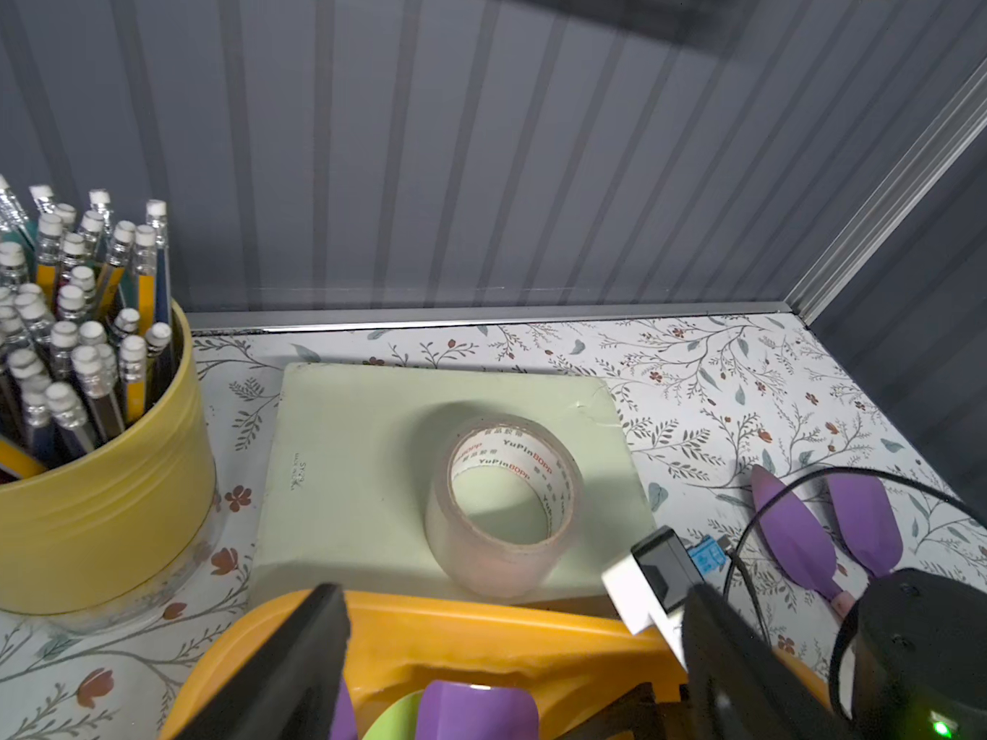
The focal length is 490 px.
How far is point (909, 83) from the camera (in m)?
0.534
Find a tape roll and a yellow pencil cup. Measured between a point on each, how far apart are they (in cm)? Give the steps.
Tape roll: pixel (500, 569), depth ≈ 27.8 cm
Yellow pencil cup: pixel (56, 541), depth ≈ 19.1 cm
Offset in the image plane ≈ 17.9 cm
Depth offset = 27.8 − 19.1 = 8.7 cm
Straight-line distance = √(offset in the image plane² + depth offset²) = √(17.9² + 8.7²) = 19.9 cm
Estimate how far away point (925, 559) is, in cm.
47.0
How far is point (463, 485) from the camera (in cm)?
34.1
